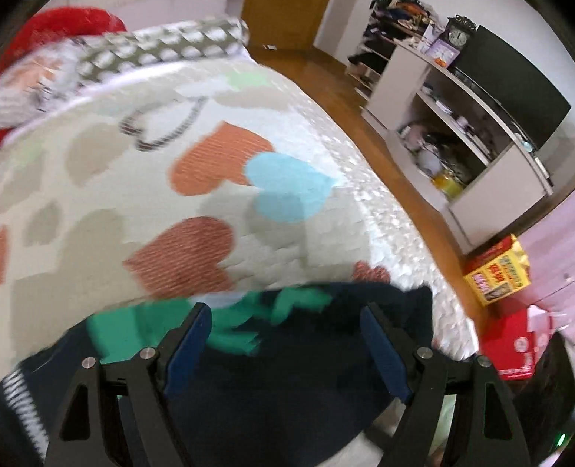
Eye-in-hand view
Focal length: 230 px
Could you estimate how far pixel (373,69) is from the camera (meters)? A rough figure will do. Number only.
1.42
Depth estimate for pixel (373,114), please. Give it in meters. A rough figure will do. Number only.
1.32
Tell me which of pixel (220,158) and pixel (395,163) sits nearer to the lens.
pixel (220,158)
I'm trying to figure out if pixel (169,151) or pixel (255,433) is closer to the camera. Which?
pixel (255,433)
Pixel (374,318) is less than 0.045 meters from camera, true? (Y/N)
N
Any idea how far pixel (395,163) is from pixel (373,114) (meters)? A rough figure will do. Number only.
0.41
